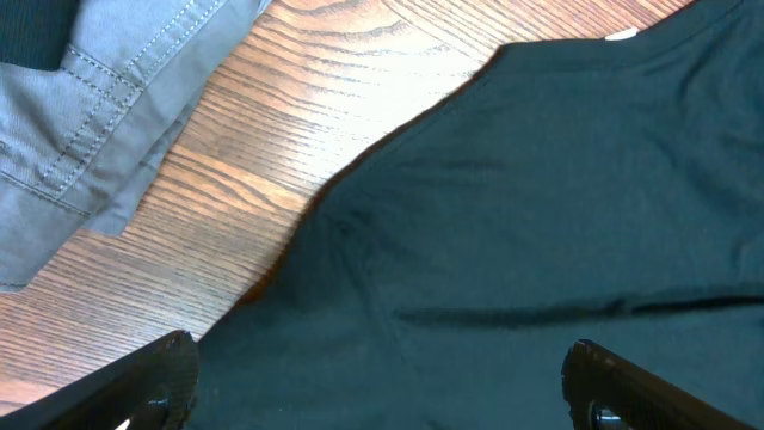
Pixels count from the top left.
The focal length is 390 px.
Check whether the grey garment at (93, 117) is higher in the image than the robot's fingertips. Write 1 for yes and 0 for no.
1
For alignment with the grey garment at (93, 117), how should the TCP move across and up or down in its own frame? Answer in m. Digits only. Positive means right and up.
[-0.119, 0.039]
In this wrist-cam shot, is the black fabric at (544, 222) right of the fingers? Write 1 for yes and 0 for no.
1
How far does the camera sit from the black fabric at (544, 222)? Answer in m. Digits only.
0.282
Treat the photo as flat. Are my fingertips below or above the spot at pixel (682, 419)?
above
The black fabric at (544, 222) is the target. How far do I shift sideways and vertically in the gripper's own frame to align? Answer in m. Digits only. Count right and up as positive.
[0.118, -0.056]
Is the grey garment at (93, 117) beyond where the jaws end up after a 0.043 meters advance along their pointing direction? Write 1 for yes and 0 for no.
1
